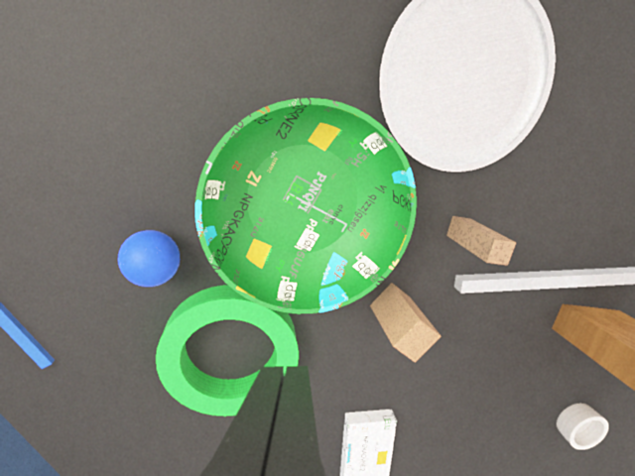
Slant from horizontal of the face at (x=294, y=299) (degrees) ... 79 degrees
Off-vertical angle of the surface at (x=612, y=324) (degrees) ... 0 degrees
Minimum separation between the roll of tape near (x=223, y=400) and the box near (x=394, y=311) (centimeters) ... 6.9 centimeters
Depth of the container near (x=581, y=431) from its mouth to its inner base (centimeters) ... 1.5 centimeters
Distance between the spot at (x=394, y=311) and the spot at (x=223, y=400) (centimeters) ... 15.9 centimeters
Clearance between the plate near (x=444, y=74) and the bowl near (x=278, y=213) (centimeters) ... 1.8 centimeters
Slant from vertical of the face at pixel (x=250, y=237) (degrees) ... 58 degrees
